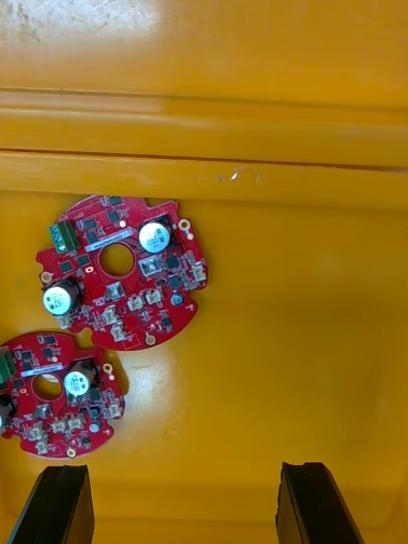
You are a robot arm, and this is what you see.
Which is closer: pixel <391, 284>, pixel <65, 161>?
pixel <65, 161>

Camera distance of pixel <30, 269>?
0.244 m

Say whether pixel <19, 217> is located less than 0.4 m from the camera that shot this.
yes

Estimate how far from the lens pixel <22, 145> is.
0.156 m

